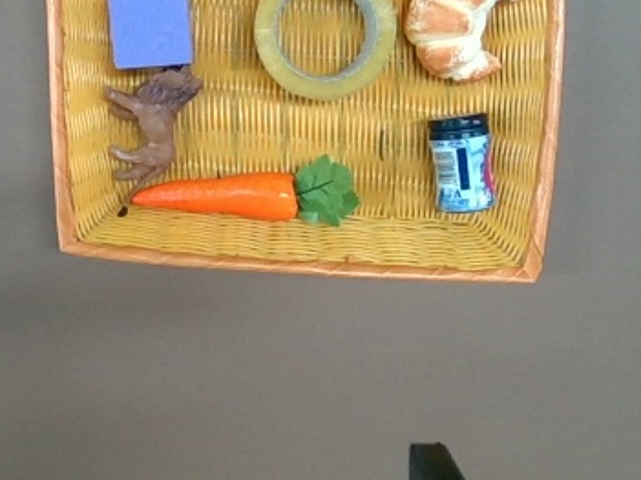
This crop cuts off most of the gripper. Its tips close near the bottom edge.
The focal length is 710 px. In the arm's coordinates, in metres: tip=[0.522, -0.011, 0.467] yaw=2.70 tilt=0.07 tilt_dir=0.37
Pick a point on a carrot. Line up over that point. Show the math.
Carrot: pixel (249, 196)
Going straight down, the gripper lands at: (257, 184)
Offset right in the picture ≈ -0.007 m
Offset up in the picture ≈ -0.009 m
Picture right, in the arm's axes = (cos(yaw), sin(yaw)) = (cos(2.70), sin(2.70)) = (-0.904, 0.427)
Picture up, in the arm's axes = (-sin(yaw), cos(yaw)) = (-0.427, -0.904)
Move = offset right × picture right + offset up × picture up = -0.007 × (-0.904, 0.427) + (-0.009) × (-0.427, -0.904) = (0.010, 0.005) m
Goal = tip + move = (0.522, -0.011) + (0.010, 0.005) = (0.532, -0.006) m
Length of the move = √(0.010² + 0.005²) = 0.011 m
Lined up before the move (within 0.02 m)? 0.011 < 0.02, so yes
